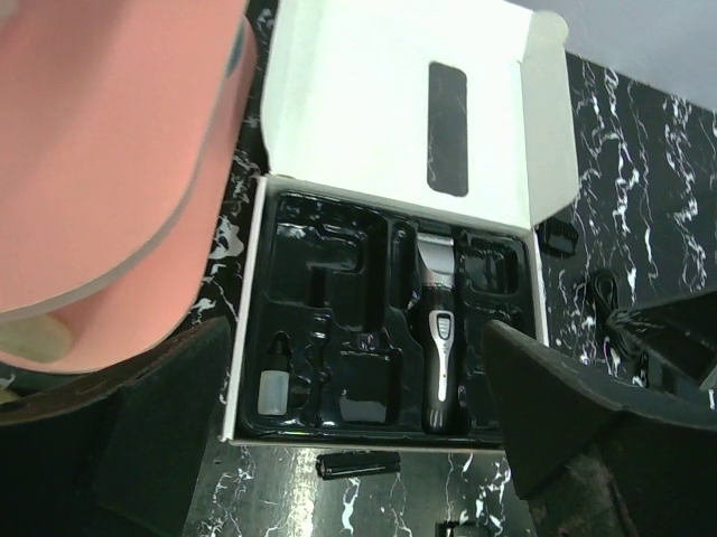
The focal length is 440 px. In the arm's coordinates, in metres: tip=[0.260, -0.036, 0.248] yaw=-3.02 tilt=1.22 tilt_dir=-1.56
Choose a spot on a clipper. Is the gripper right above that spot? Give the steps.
Clipper: pixel (439, 337)
Where the gripper would land: (275, 379)
Offset right in the image: about 0.136 m
Offset up in the image: about 0.042 m
Image right, in the arm's axes = (cos(yaw), sin(yaw)) = (cos(-3.02), sin(-3.02)) = (-0.993, -0.121)
Image up, in the arm's axes = (-sin(yaw), cos(yaw)) = (0.121, -0.993)
Move = offset right * image right + offset up * image up = 0.136 * (-0.993, -0.121) + 0.042 * (0.121, -0.993) = (-0.130, -0.058) m
Goal = tip + move = (0.260, -0.036) + (-0.130, -0.058) = (0.130, -0.094) m
Length of the move = sqrt((-0.130)^2 + (-0.058)^2) = 0.142 m
Lined up (within 0.02 m)? 0.142 >= 0.02, so no
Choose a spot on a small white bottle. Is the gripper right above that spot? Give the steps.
Small white bottle: pixel (271, 392)
Where the gripper would land: (275, 379)
Offset right in the image: about -0.002 m
Offset up in the image: about -0.009 m
Image right, in the arm's axes = (cos(yaw), sin(yaw)) = (cos(-3.02), sin(-3.02)) = (-0.993, -0.121)
Image up, in the arm's axes = (-sin(yaw), cos(yaw)) = (0.121, -0.993)
Move = offset right * image right + offset up * image up = -0.002 * (-0.993, -0.121) + (-0.009) * (0.121, -0.993) = (0.001, 0.009) m
Goal = tip + move = (0.260, -0.036) + (0.001, 0.009) = (0.261, -0.027) m
Length of the move = sqrt(0.001^2 + 0.009^2) = 0.009 m
Lined up (within 0.02 m)? 0.009 < 0.02, so yes
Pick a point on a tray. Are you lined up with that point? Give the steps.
Tray: pixel (337, 281)
Where the gripper would land: (275, 379)
Offset right in the image: about 0.054 m
Offset up in the image: about 0.093 m
Image right, in the arm's axes = (cos(yaw), sin(yaw)) = (cos(-3.02), sin(-3.02)) = (-0.993, -0.121)
Image up, in the arm's axes = (-sin(yaw), cos(yaw)) = (0.121, -0.993)
Move = offset right * image right + offset up * image up = 0.054 * (-0.993, -0.121) + 0.093 * (0.121, -0.993) = (-0.042, -0.099) m
Goal = tip + move = (0.260, -0.036) + (-0.042, -0.099) = (0.218, -0.135) m
Length of the move = sqrt((-0.042)^2 + (-0.099)^2) = 0.108 m
Lined up (within 0.02 m)? 0.108 >= 0.02, so no
